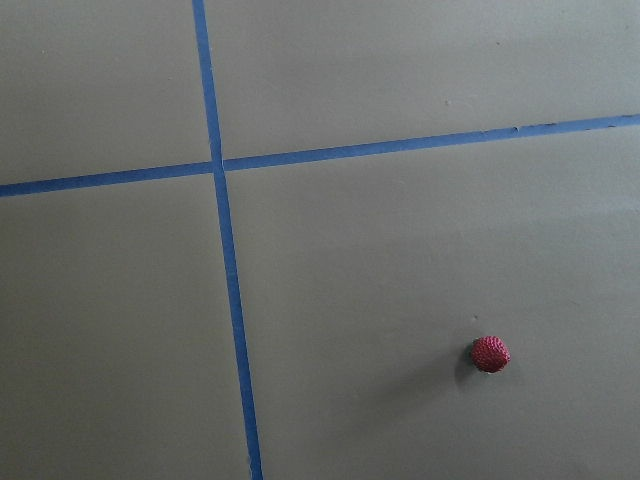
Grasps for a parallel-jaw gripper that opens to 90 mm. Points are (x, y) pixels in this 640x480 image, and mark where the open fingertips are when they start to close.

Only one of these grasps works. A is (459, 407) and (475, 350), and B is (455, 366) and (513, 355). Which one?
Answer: B

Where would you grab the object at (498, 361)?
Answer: [[470, 324], [491, 380]]

